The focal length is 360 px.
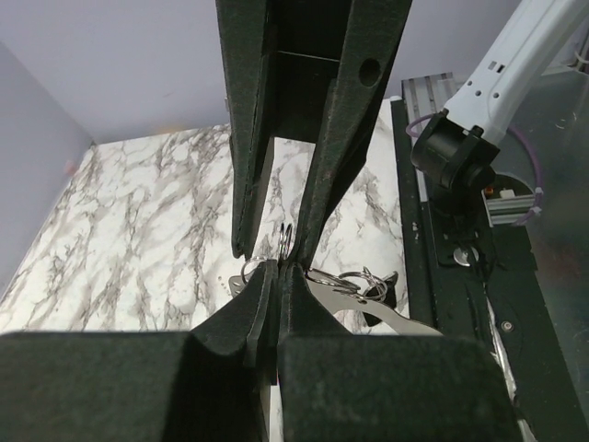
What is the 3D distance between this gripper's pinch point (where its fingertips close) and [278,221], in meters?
0.436

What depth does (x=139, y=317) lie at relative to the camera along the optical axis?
0.546 m

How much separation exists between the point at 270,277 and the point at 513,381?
380mm

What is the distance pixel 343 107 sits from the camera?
132 millimetres

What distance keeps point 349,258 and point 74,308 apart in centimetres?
45.6

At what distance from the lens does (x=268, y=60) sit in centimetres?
13.3

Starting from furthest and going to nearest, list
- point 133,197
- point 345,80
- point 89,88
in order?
1. point 89,88
2. point 133,197
3. point 345,80

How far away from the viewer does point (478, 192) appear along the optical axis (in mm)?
424

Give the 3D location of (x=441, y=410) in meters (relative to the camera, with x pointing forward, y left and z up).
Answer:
(0.029, -0.012, -0.015)

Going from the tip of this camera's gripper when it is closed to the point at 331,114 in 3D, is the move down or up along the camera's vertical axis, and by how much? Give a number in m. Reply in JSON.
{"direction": "up", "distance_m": 0.060}

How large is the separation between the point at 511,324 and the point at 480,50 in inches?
19.45

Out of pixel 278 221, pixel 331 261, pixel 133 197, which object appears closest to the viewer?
pixel 331 261

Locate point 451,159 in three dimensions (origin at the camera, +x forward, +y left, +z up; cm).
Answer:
(40.1, -17.2, 7.3)

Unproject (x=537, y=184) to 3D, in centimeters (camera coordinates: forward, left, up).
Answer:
(49.6, -33.3, 5.7)

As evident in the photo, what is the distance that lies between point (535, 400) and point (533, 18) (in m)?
0.379

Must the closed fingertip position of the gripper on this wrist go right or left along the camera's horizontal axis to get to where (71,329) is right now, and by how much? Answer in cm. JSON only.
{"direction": "left", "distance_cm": 35.1}

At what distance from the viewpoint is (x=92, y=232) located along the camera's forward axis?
685mm

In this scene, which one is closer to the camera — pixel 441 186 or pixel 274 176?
pixel 441 186

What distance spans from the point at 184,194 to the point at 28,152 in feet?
1.153

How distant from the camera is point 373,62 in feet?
0.424

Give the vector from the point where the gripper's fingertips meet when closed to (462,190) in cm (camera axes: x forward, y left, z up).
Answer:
(27.0, -19.9, 6.0)

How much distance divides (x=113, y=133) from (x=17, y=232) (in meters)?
0.308

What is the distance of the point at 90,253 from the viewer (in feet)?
2.141

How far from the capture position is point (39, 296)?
2.049 ft

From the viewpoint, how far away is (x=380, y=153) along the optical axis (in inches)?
24.21

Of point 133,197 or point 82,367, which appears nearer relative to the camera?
point 82,367

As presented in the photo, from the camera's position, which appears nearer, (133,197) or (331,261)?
(331,261)
